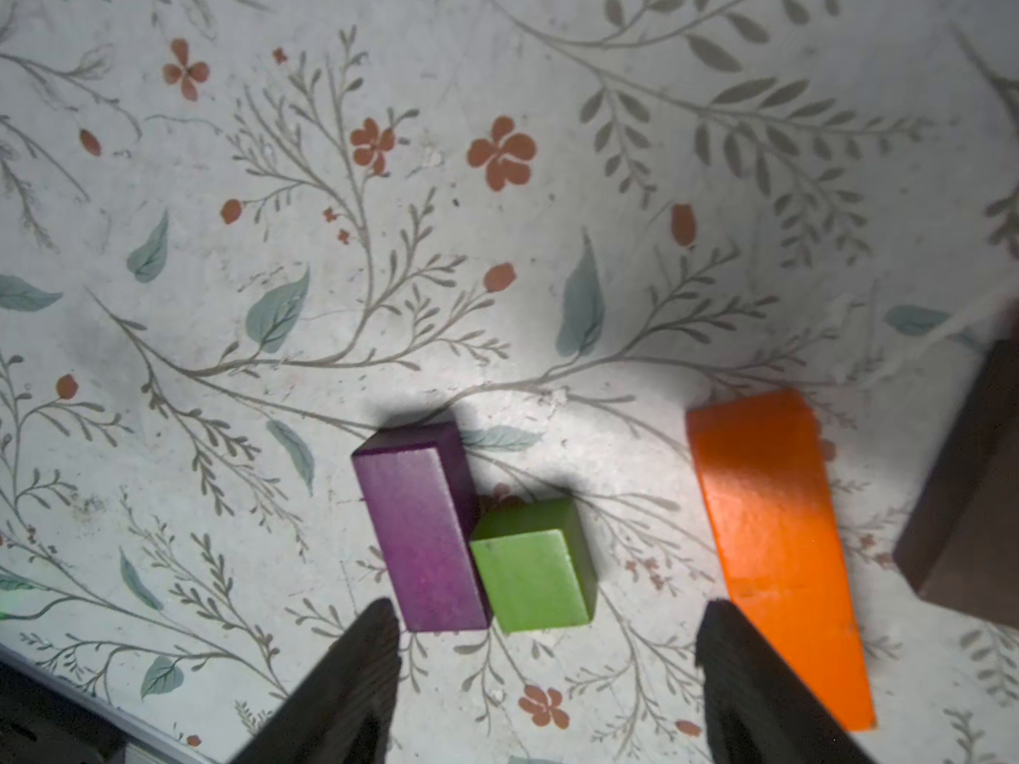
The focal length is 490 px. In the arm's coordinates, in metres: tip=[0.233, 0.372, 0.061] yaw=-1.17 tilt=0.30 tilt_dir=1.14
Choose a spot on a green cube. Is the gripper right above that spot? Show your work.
Green cube: at (531, 551)
Spot straight below the gripper: (596, 488)
Gap right in the image ~ -0.017 m
Gap up in the image ~ -0.011 m
Image right, in the arm's axes = (cos(yaw), sin(yaw)) = (cos(-1.17), sin(-1.17)) = (0.390, -0.921)
Image up, in the arm's axes = (-sin(yaw), cos(yaw)) = (0.921, 0.390)
Move = gap right * image right + gap up * image up = -0.017 * (0.390, -0.921) + (-0.011) * (0.921, 0.390) = (-0.017, 0.011) m
New position = tip + move = (0.233, 0.372) + (-0.017, 0.011) = (0.216, 0.383) m
Distance to move = sqrt((-0.017)**2 + 0.011**2) = 0.02025 m
Lined up (within 0.02 m)? 0.02025 >= 0.02, so no
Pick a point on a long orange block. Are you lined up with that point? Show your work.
Long orange block: at (754, 439)
Spot straight below the gripper: (596, 488)
Gap right in the image ~ 0.039 m
Gap up in the image ~ 0.025 m
Image right, in the arm's axes = (cos(yaw), sin(yaw)) = (cos(-1.17), sin(-1.17)) = (0.390, -0.921)
Image up, in the arm's axes = (-sin(yaw), cos(yaw)) = (0.921, 0.390)
Move = gap right * image right + gap up * image up = 0.039 * (0.390, -0.921) + 0.025 * (0.921, 0.390) = (0.038, -0.026) m
New position = tip + move = (0.233, 0.372) + (0.038, -0.026) = (0.271, 0.346) m
Distance to move = sqrt(0.038**2 + (-0.026)**2) = 0.046 m
Lined up (within 0.02 m)? 0.046 >= 0.02, so no
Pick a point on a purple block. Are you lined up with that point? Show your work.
Purple block: at (410, 463)
Spot straight below the gripper: (596, 488)
Gap right in the image ~ -0.051 m
Gap up in the image ~ 0.010 m
Image right, in the arm's axes = (cos(yaw), sin(yaw)) = (cos(-1.17), sin(-1.17)) = (0.390, -0.921)
Image up, in the arm's axes = (-sin(yaw), cos(yaw)) = (0.921, 0.390)
Move = gap right * image right + gap up * image up = -0.051 * (0.390, -0.921) + 0.010 * (0.921, 0.390) = (-0.011, 0.051) m
New position = tip + move = (0.233, 0.372) + (-0.011, 0.051) = (0.222, 0.423) m
Distance to move = sqrt((-0.011)**2 + 0.051**2) = 0.052 m
Lined up (within 0.02 m)? 0.052 >= 0.02, so no
